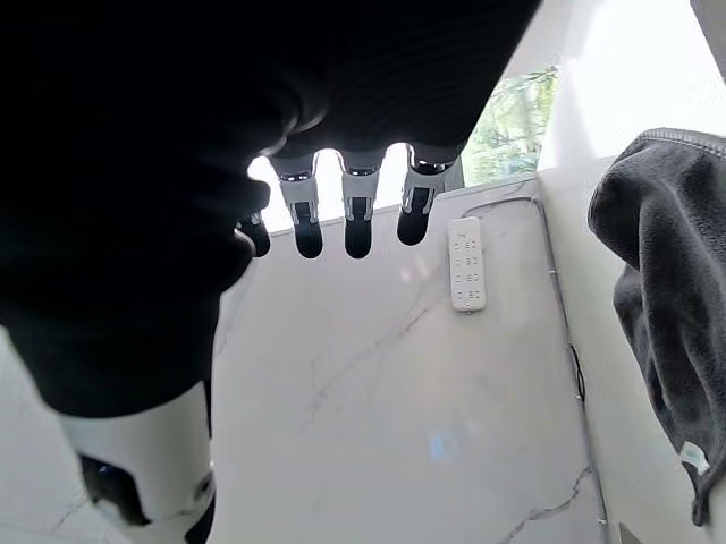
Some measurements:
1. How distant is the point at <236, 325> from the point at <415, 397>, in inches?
15.3 in
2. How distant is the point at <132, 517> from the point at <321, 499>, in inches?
27.0 in
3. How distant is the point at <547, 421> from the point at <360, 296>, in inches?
15.3 in
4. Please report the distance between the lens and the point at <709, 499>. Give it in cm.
23.3 cm
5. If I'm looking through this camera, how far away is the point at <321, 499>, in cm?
66.4 cm
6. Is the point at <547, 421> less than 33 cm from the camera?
No
